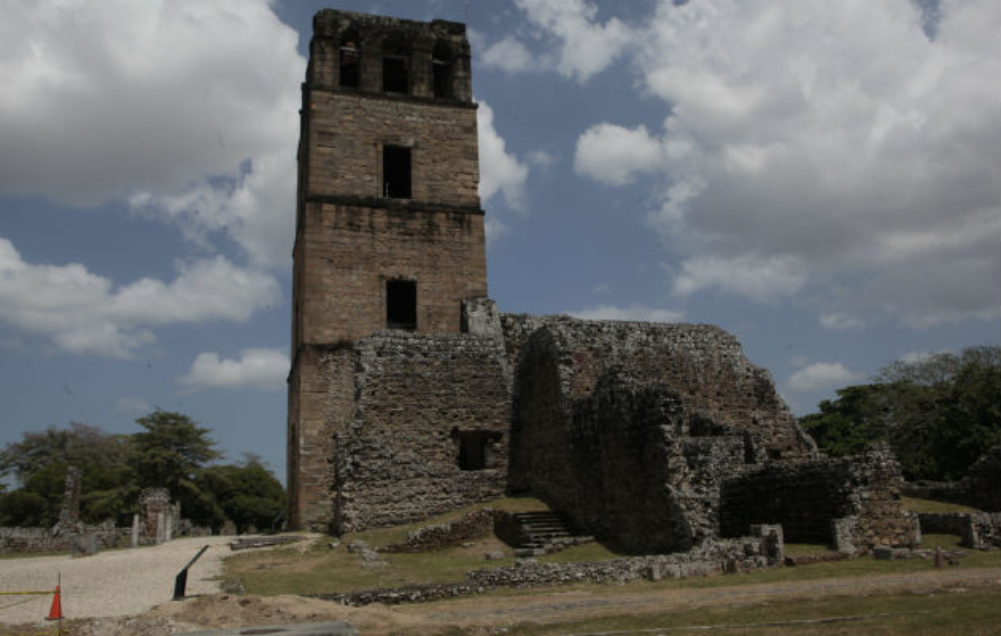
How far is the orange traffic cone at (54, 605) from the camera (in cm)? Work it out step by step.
Edges: (60, 586), (52, 620)
True size ≈ 35.4 cm
Apparent size = √((60 - 52)² + (620 - 586)²) = 35 px
Focal length ≈ 790 px
Distance from the camera = focal length · true size / apparent size = 790 · 35.4 / 35 = 799.0 cm
